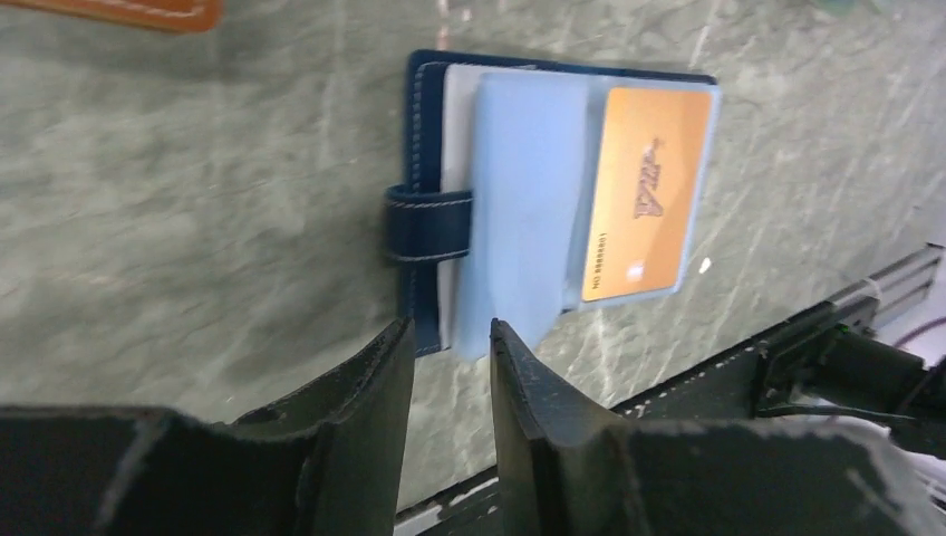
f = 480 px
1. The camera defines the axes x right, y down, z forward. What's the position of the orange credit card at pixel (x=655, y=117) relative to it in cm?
(7.2, -6.0, 18.7)
